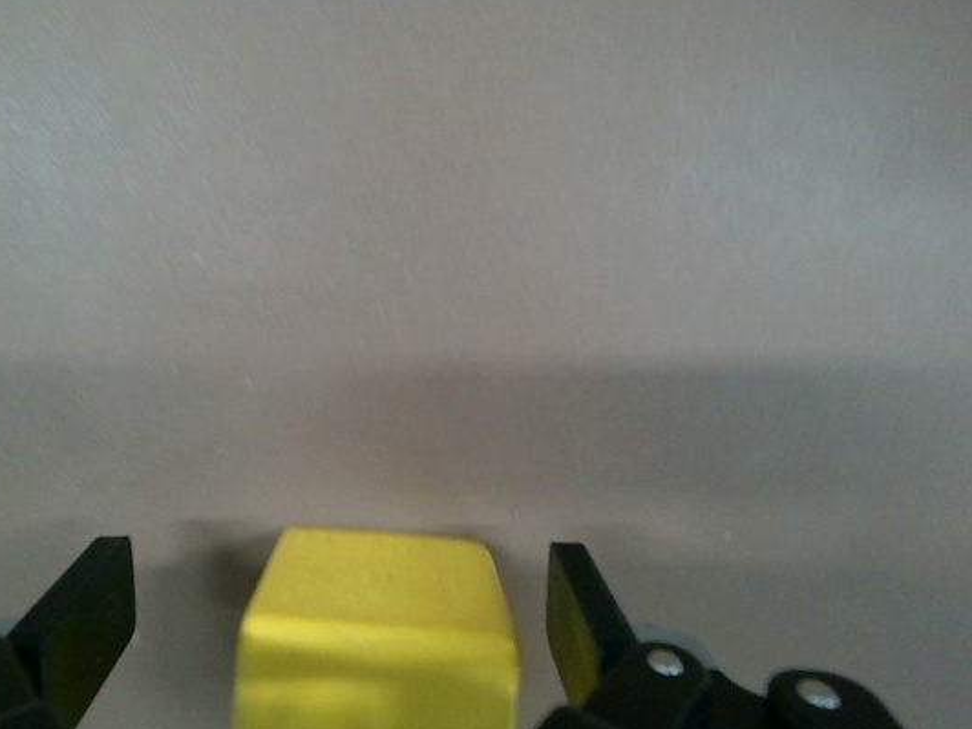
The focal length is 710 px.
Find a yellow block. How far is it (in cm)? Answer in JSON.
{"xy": [375, 636], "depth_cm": 12.3}
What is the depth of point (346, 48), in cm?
16.1
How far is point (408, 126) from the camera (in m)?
0.161
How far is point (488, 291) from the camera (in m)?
0.163
